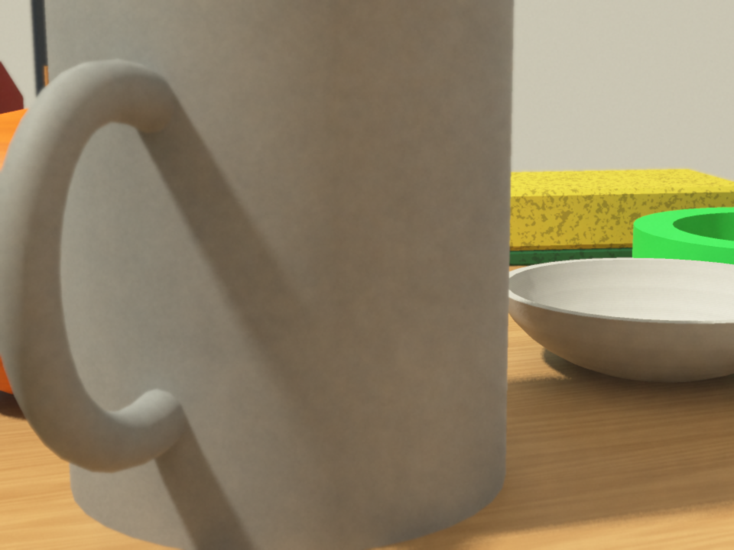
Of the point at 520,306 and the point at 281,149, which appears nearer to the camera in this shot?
the point at 281,149

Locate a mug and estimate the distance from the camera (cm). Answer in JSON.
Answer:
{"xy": [265, 266], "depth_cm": 20.4}

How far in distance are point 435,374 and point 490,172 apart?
3.8 centimetres

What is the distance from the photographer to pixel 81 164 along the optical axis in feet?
0.71

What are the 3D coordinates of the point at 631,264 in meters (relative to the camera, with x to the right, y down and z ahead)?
(0.081, -0.003, 0.375)

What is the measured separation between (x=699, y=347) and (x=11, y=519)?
0.536 feet

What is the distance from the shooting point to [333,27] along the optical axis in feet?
0.65

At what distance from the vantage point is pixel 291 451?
0.691 feet

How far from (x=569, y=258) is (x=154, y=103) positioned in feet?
1.01

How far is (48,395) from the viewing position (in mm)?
182

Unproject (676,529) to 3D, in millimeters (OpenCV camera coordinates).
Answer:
(56, 47, 225)

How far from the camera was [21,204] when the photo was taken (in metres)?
0.17

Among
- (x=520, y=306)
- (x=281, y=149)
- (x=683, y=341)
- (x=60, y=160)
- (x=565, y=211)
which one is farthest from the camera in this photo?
(x=565, y=211)

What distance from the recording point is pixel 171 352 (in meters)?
0.21

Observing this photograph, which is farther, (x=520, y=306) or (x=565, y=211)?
(x=565, y=211)

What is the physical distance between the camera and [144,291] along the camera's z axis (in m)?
0.21

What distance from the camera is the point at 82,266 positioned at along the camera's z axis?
8.72 inches

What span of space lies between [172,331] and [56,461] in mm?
69
